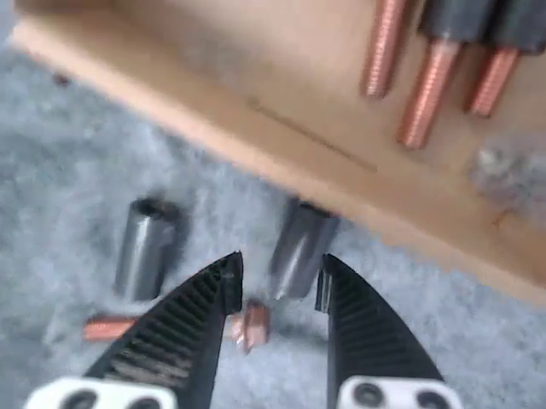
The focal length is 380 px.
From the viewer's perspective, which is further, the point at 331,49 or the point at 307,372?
the point at 307,372

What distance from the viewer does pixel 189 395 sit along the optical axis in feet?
0.253

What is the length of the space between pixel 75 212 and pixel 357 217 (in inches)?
4.08

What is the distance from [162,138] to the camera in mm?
132

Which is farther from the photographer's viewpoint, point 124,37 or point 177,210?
point 177,210

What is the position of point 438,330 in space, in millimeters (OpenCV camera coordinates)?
(62, 49, 152)

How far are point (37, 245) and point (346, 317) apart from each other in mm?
119

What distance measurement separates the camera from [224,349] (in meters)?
0.159

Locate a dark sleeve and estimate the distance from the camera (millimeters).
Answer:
[299, 243], 136 millimeters

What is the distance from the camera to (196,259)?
14.6 cm

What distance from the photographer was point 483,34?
11.0 centimetres

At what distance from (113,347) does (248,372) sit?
0.089 metres

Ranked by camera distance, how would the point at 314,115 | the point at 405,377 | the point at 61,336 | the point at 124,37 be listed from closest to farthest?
1. the point at 405,377
2. the point at 124,37
3. the point at 314,115
4. the point at 61,336

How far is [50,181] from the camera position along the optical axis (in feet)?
0.451

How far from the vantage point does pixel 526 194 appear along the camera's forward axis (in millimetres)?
131

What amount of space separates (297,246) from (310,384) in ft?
0.221

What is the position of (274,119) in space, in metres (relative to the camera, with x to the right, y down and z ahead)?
(-0.002, -0.027, 0.123)

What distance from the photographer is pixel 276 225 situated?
0.464ft
